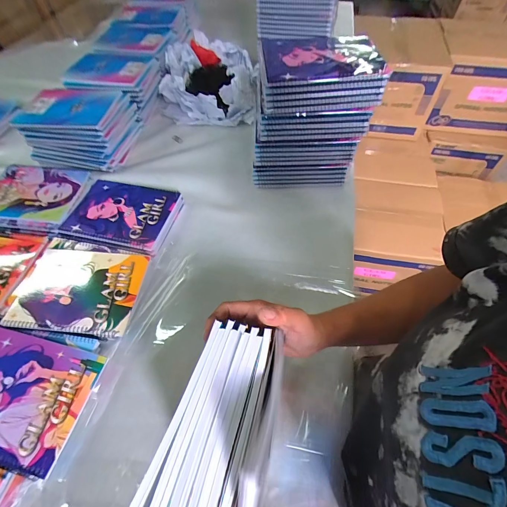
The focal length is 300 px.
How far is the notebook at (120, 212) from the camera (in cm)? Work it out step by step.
Edges: (58, 233), (181, 195)
Actual size ≈ 25.8 cm
Size in the image = √((181 - 58)² + (233 - 195)²) = 129 px
Distance from the camera = focal length · actual size / size in the image = 300 · 25.8 / 129 = 60.0 cm
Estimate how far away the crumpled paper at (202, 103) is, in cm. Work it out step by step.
Edges: (159, 86), (255, 86)
Actual size ≈ 26.7 cm
Size in the image = 255 - 159 = 96 px
Distance from the camera = focal length · actual size / size in the image = 300 · 26.7 / 96 = 83.4 cm
